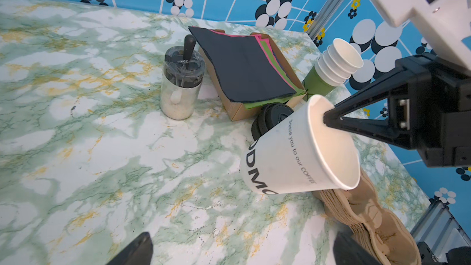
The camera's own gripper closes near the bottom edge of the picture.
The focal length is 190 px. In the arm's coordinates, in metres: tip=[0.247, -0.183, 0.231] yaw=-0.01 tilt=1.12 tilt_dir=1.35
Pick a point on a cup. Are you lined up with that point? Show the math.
Cup: at (290, 153)
Spot straight below the gripper: (175, 264)
Gap right in the picture: about 0.061 m
Gap up in the picture: about 0.072 m
Picture right, in the arm's axes = (cos(yaw), sin(yaw)) = (cos(-0.01), sin(-0.01)) = (1.000, -0.010)
Picture up, in the arm's axes = (-sin(yaw), cos(yaw)) = (0.010, 1.000)
Move = gap right * picture right + gap up * picture up = 0.061 * (1.000, -0.010) + 0.072 * (0.010, 1.000) = (0.062, 0.071) m
New position = tip + move = (0.247, -0.183) + (0.062, 0.071) = (0.309, -0.112) m
Length of the move = sqrt(0.062^2 + 0.071^2) = 0.094 m
Lined up (within 0.02 m)? 0.094 >= 0.02, so no
